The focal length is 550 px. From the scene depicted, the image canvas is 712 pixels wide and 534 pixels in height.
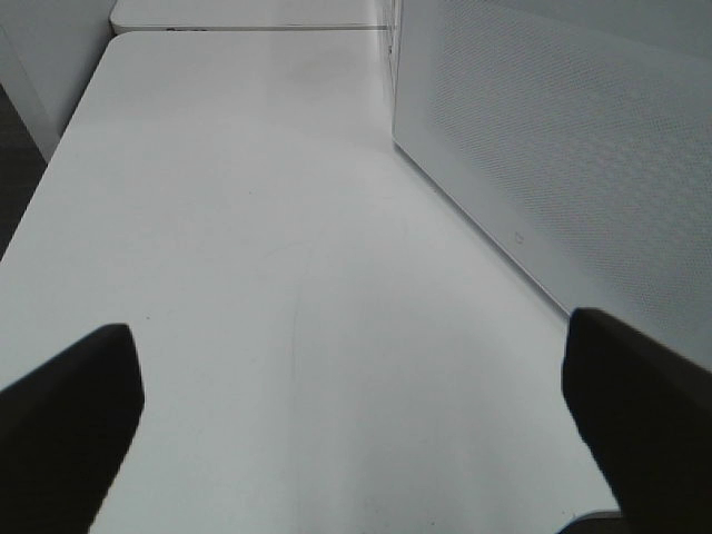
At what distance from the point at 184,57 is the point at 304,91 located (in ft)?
0.53

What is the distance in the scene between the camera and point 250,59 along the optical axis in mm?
659

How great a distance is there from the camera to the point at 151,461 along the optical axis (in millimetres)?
356

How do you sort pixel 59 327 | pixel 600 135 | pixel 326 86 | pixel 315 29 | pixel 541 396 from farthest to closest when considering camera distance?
pixel 315 29 → pixel 326 86 → pixel 59 327 → pixel 541 396 → pixel 600 135

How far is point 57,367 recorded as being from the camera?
9.5 centimetres

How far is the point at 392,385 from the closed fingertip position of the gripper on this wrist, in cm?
27.8

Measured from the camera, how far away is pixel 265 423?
0.37 meters

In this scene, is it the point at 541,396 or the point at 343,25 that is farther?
the point at 343,25

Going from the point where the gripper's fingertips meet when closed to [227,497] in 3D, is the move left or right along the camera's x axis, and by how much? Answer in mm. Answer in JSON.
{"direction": "left", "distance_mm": 78}

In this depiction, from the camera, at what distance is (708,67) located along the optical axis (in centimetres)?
25.0

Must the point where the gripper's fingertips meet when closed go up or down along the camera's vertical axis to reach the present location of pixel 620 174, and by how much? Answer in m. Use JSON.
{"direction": "up", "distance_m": 0.071}

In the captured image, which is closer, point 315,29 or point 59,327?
point 59,327

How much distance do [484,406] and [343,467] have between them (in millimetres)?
105

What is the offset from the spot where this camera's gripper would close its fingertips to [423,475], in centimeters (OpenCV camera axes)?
(4.4, 11.5, 22.8)

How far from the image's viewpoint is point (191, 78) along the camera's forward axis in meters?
0.63

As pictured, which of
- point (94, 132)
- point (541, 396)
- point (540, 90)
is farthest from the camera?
point (94, 132)

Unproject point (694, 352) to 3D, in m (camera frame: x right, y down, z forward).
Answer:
(0.195, 0.062, 0.316)

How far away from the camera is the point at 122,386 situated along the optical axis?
11.1cm

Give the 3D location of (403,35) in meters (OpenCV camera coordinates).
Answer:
(0.041, -0.172, 0.457)

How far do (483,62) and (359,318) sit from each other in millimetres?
207

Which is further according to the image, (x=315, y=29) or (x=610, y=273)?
(x=315, y=29)

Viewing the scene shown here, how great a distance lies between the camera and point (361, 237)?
1.567 ft

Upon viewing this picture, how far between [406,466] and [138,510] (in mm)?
166

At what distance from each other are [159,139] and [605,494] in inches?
19.37

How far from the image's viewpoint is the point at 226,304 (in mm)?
433

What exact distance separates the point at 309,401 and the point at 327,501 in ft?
0.22

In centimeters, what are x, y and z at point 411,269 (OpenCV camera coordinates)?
(4.7, 2.2, 45.4)
